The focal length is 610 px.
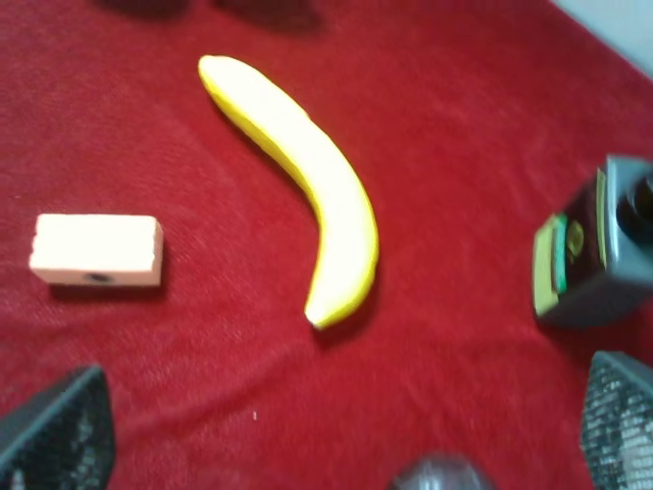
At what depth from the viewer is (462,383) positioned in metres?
0.365

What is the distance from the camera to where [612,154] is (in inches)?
17.07

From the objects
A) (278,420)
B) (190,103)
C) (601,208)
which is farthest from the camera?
(190,103)

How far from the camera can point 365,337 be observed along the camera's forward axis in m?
0.371

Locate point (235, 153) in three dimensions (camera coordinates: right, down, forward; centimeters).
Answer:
(-6.0, -6.4, 41.1)

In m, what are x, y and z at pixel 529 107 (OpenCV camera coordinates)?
(0.146, -0.101, 0.443)

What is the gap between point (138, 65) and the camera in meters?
0.431

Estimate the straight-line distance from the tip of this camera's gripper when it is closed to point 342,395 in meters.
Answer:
0.243

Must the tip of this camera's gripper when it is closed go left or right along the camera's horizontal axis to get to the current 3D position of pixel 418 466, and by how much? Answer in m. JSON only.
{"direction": "right", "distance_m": 0.042}

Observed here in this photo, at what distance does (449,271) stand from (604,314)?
0.092m

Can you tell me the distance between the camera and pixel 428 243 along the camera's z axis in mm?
397

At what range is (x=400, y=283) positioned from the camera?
38.5cm

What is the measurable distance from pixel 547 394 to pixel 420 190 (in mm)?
149

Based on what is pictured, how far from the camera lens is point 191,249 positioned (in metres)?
0.383

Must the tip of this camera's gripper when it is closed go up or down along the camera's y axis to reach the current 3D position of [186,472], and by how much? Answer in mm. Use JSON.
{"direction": "down", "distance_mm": 90}

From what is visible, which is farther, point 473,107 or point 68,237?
point 473,107

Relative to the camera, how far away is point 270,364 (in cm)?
36.0

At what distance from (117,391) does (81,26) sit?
10.26 inches

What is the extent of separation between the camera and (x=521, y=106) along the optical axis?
1.454ft

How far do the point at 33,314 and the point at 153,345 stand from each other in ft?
0.237

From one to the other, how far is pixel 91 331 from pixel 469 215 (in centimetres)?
24.6

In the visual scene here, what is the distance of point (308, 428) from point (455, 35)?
0.998 ft

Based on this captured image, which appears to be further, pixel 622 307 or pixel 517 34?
pixel 517 34

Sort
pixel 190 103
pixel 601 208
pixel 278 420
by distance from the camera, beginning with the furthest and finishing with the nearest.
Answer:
1. pixel 190 103
2. pixel 278 420
3. pixel 601 208

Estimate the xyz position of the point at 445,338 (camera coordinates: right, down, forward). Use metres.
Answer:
(0.073, 0.054, 0.374)

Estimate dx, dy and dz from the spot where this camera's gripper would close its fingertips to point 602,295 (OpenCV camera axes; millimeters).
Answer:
(135, -7, 192)

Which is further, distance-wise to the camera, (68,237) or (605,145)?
(605,145)
